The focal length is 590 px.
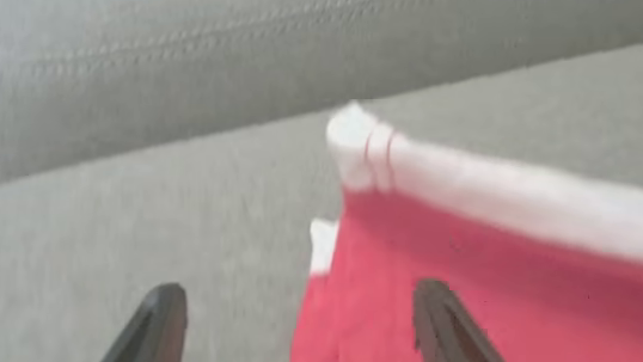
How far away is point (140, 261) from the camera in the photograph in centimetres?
15.9

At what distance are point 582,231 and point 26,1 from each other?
32.5cm

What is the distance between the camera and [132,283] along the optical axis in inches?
5.97

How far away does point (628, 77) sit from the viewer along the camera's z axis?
0.222 meters

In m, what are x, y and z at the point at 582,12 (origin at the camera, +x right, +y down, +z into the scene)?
(0.166, -0.106, 0.390)

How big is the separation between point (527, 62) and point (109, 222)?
0.303m

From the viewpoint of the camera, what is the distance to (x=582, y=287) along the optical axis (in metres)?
0.140

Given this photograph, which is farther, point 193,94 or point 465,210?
point 193,94

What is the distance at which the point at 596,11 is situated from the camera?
1.293ft

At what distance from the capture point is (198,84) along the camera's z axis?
0.330m

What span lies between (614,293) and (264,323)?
0.084 meters

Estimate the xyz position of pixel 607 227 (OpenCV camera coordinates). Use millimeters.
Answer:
(68, 11, 140)

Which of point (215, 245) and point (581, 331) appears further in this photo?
point (215, 245)

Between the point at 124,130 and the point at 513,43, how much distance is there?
242 millimetres

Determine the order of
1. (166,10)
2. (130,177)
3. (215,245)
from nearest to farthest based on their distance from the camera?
1. (215,245)
2. (130,177)
3. (166,10)

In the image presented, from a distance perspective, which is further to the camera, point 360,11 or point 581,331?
point 360,11

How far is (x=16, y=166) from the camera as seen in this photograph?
329 mm

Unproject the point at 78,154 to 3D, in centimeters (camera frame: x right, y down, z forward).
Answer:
(-13.6, -1.5, 32.5)

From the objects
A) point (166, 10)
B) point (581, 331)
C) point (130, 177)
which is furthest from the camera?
point (166, 10)

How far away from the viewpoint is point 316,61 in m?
0.347

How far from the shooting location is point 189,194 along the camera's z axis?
0.179m

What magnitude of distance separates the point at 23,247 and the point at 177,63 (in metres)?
0.182

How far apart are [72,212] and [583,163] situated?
156 mm
